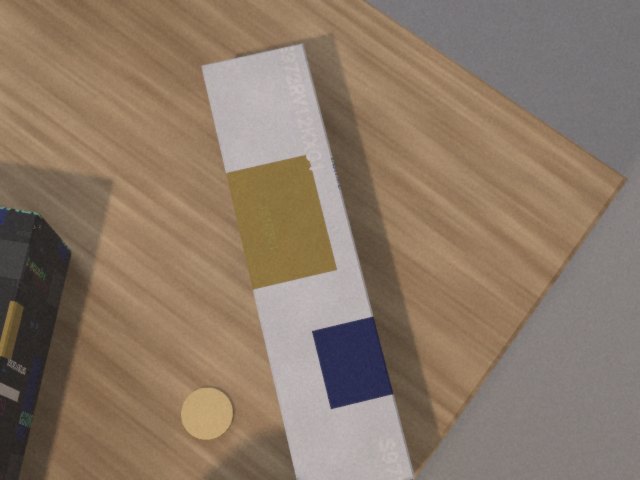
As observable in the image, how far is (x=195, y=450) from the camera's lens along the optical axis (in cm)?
45.4

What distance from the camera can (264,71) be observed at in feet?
1.498

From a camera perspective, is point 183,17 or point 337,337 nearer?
point 337,337

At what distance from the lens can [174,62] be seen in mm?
498

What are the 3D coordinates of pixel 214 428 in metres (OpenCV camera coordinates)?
(-0.044, 0.078, 0.454)

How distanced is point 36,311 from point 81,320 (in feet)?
0.112

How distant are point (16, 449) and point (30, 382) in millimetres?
27

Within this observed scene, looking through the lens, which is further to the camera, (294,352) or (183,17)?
(183,17)

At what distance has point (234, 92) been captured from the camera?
454 millimetres

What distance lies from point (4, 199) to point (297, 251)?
0.139 m

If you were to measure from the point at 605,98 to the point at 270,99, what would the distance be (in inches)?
38.20

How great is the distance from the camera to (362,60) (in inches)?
19.64

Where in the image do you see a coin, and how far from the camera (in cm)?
[207, 413], 45.6 cm

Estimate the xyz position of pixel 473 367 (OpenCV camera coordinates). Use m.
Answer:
(0.065, 0.054, 0.463)

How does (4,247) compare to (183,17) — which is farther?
(183,17)

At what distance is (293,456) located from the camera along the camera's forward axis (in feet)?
1.366

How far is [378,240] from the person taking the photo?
0.477m

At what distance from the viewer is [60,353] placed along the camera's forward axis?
464 mm
